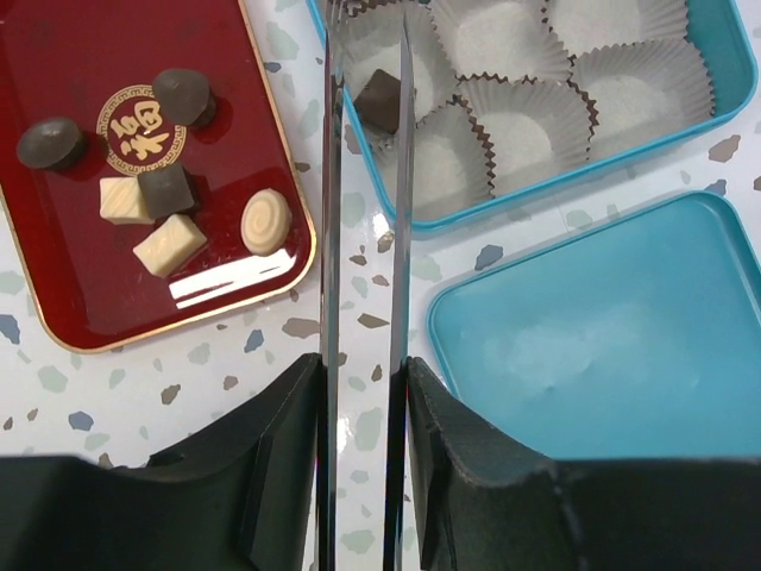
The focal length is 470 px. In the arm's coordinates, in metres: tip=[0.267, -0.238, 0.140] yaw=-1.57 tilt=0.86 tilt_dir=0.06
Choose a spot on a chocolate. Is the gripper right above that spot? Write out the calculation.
Chocolate: pixel (54, 143)
Where the gripper would land: (384, 334)
Error right in the image ~ -0.186 m
Error up in the image ~ 0.108 m
Image right, in the arm's axes = (cos(yaw), sin(yaw)) = (cos(-1.57), sin(-1.57)) = (0.001, -1.000)
Image up, in the arm's axes = (-sin(yaw), cos(yaw)) = (1.000, 0.001)
Move = error right * image right + error up * image up = -0.186 * (0.001, -1.000) + 0.108 * (1.000, 0.001) = (0.108, 0.186) m
Goal = tip + move = (0.267, -0.238) + (0.108, 0.186) = (0.375, -0.052) m
Distance to move = sqrt(0.108**2 + 0.186**2) = 0.215 m
Lined up (within 0.02 m)? 0.215 >= 0.02, so no
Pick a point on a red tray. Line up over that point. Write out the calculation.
Red tray: pixel (80, 60)
Where the gripper would land: (384, 334)
Error right in the image ~ -0.186 m
Error up in the image ~ 0.165 m
Image right, in the arm's axes = (cos(yaw), sin(yaw)) = (cos(-1.57), sin(-1.57)) = (0.001, -1.000)
Image up, in the arm's axes = (-sin(yaw), cos(yaw)) = (1.000, 0.001)
Move = error right * image right + error up * image up = -0.186 * (0.001, -1.000) + 0.165 * (1.000, 0.001) = (0.165, 0.186) m
Goal = tip + move = (0.267, -0.238) + (0.165, 0.186) = (0.432, -0.052) m
Distance to move = sqrt(0.165**2 + 0.186**2) = 0.249 m
Lined up before moving (within 0.02 m)? 0.249 >= 0.02, so no
